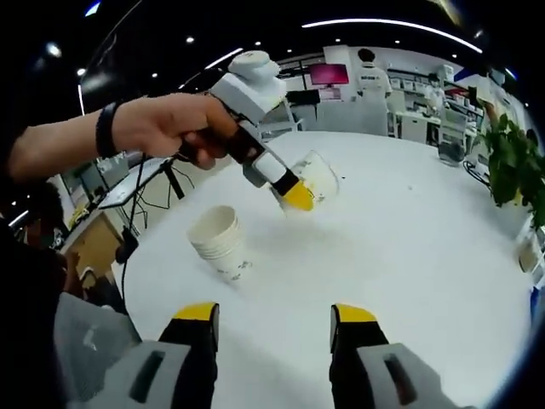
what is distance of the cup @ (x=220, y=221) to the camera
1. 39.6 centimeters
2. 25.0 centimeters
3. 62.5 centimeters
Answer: 2
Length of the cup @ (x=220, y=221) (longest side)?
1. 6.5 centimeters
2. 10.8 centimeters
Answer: 2
